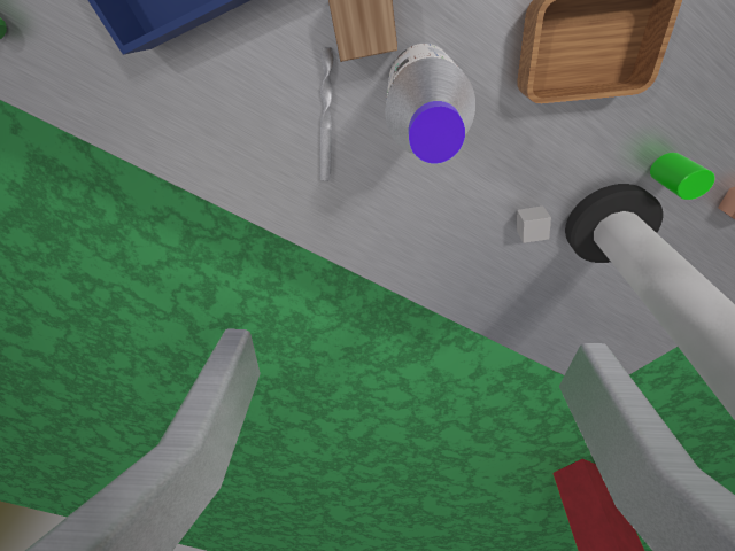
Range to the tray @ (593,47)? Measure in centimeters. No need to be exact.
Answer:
The camera is 31 centimeters from the tray @ (593,47).
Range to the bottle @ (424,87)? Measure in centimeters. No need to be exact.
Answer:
The camera is 21 centimeters from the bottle @ (424,87).
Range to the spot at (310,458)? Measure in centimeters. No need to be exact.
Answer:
The camera is 228 centimeters from the spot at (310,458).
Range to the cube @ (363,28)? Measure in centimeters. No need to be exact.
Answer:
The camera is 28 centimeters from the cube @ (363,28).
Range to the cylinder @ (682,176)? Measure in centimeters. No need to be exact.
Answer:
The camera is 33 centimeters from the cylinder @ (682,176).
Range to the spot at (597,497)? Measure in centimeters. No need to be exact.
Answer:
The camera is 190 centimeters from the spot at (597,497).
